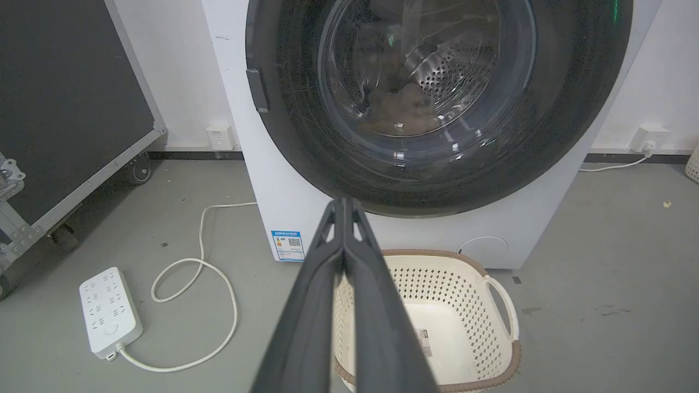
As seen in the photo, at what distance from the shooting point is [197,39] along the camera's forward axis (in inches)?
35.75

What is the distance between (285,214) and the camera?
589mm

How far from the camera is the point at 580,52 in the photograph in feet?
1.050

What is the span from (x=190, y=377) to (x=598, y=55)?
2.793ft

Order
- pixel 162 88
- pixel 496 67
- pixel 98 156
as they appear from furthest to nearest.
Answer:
pixel 162 88 > pixel 98 156 > pixel 496 67

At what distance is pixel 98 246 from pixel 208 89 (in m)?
0.652

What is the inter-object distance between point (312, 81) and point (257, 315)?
0.524 meters

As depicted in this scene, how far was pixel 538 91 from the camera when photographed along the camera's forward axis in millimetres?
367

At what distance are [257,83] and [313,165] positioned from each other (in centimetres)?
15.6

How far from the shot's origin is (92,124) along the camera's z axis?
2.612ft

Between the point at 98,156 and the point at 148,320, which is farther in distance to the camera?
the point at 98,156

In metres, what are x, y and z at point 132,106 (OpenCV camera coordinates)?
(-0.794, -0.312, 0.958)

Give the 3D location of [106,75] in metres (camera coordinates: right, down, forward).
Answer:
(-0.791, -0.380, 0.836)

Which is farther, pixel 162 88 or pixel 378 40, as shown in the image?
pixel 162 88

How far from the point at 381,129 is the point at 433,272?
324mm

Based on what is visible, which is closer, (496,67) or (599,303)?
(496,67)

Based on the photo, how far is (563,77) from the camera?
0.342 meters

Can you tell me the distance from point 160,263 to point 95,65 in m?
0.658

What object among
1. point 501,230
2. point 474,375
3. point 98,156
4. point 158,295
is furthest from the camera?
point 98,156

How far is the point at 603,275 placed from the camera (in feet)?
2.137

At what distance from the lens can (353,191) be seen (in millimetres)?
489

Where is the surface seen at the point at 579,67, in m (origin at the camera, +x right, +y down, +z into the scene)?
(0.298, -0.160, 0.328)

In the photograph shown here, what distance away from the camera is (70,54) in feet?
2.327
